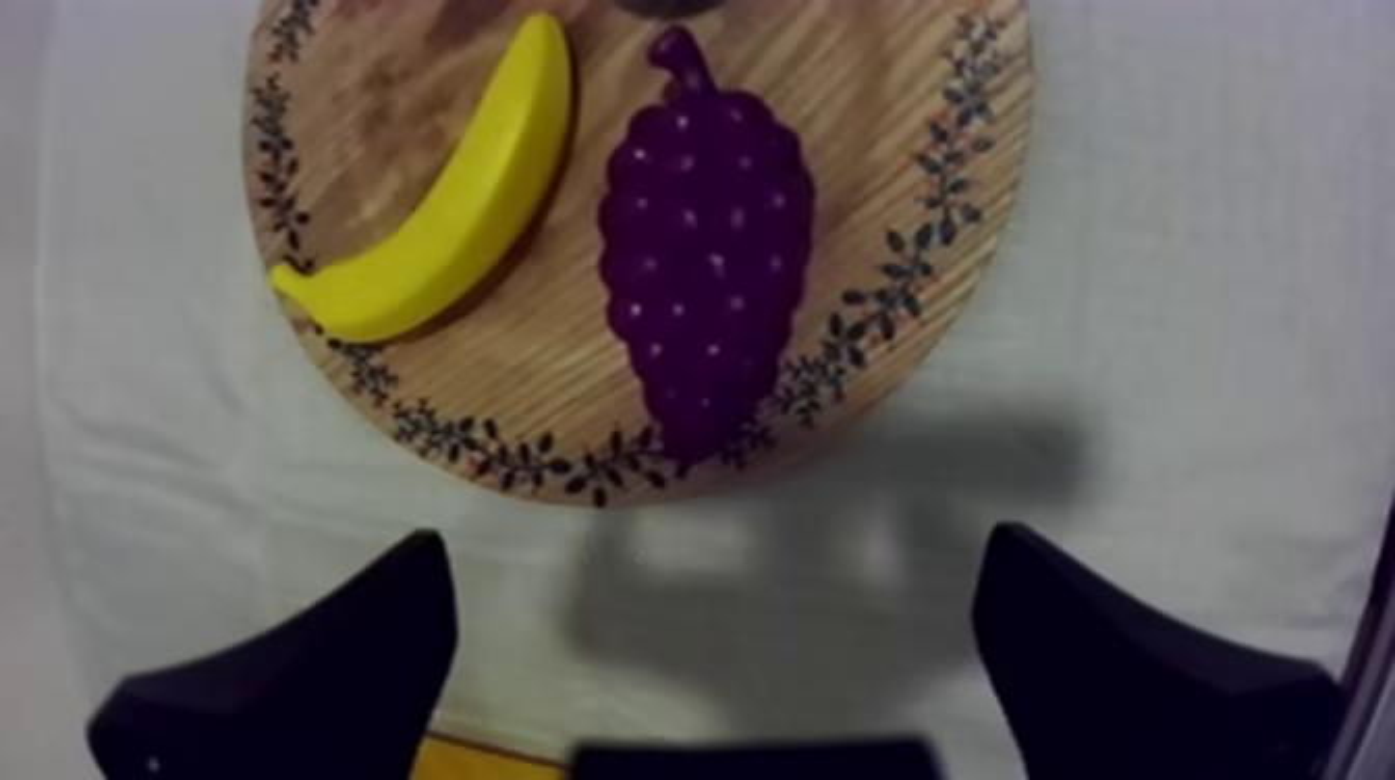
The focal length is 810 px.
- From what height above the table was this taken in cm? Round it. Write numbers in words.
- Twenty-nine centimetres.
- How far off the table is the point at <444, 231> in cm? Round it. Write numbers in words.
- Four centimetres.
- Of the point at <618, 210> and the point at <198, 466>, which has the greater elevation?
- The point at <618, 210>.
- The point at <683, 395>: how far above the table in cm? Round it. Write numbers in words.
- Four centimetres.
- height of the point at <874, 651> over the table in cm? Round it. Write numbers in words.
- Zero centimetres.
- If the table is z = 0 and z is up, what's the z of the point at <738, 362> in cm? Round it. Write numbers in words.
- Four centimetres.
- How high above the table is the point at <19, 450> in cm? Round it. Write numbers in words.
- Two centimetres.
